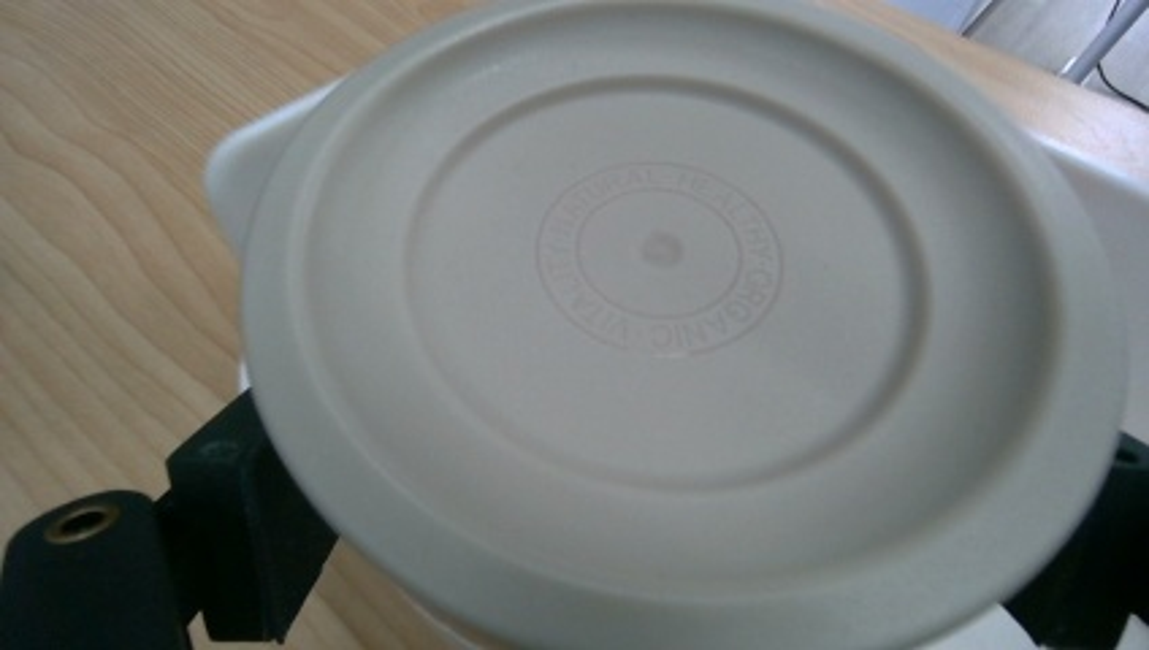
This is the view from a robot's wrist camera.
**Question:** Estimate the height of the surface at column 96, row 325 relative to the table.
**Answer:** It's 0.0cm up.

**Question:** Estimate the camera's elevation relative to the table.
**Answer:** It's 16.7cm up.

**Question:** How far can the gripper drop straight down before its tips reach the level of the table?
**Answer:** The tips are 7.1cm up.

